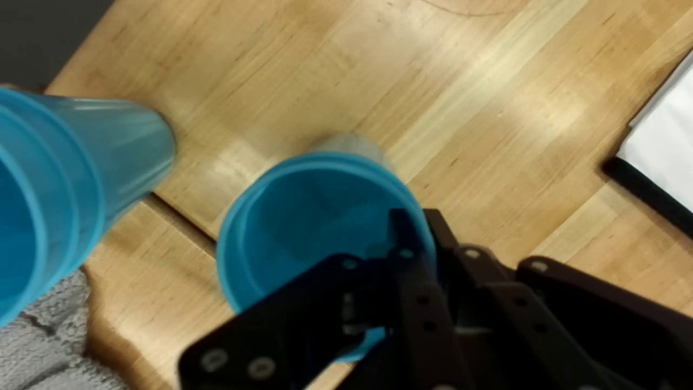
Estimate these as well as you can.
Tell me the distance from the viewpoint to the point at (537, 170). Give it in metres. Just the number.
0.274

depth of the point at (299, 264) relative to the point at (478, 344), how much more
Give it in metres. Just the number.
0.101

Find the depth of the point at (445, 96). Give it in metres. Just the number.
0.257

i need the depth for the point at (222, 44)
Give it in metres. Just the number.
0.239

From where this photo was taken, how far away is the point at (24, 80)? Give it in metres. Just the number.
0.239

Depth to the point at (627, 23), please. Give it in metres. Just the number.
0.254

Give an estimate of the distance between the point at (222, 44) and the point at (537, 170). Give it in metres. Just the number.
0.222

